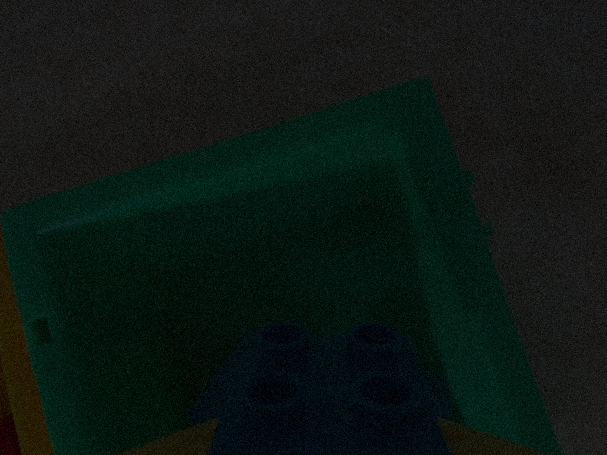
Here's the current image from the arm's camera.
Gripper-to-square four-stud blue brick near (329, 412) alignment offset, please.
right 1 millimetre, up 25 millimetres
